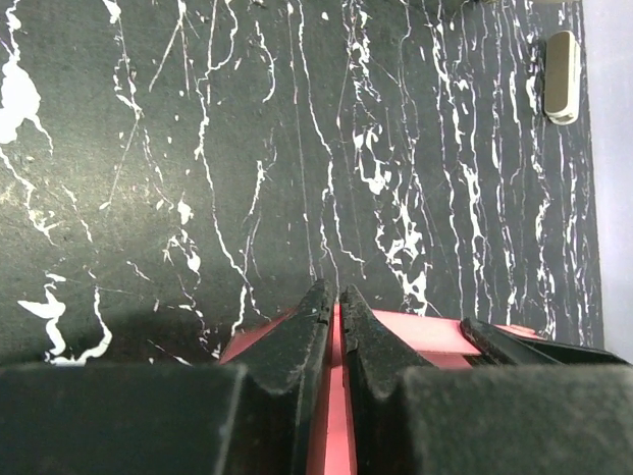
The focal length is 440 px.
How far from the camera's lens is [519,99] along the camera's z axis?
1.479 feet

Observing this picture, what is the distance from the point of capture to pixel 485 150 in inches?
15.40

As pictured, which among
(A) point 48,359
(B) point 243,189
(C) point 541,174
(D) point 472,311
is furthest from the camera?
(C) point 541,174

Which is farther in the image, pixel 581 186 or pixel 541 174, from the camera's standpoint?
pixel 581 186

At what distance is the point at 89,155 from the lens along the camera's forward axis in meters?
0.17

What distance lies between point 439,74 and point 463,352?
23.6 cm

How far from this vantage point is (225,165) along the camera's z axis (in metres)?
0.21

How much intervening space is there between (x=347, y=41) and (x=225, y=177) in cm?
12.6

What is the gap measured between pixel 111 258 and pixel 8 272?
0.106 ft

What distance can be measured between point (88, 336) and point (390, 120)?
21.9 centimetres

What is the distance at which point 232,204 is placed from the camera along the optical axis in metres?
0.21

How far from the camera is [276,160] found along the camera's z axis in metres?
0.23

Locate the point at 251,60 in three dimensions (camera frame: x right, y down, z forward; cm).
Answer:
(-3.2, -8.7, 21.8)

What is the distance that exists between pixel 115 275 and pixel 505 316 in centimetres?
35.3

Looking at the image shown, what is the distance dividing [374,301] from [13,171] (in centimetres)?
19.6

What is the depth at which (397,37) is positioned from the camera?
303 millimetres

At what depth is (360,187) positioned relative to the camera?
0.888 feet

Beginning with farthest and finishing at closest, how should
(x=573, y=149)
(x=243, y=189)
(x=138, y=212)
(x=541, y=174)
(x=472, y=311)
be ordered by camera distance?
(x=573, y=149)
(x=541, y=174)
(x=472, y=311)
(x=243, y=189)
(x=138, y=212)

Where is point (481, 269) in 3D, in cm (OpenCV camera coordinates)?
(14.5, 2.8, 37.7)

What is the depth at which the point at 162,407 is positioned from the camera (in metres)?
0.03

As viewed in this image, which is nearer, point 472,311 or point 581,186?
point 472,311

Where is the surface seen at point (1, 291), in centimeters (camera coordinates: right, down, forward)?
(-10.2, 1.7, 14.7)

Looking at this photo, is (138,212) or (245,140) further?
(245,140)
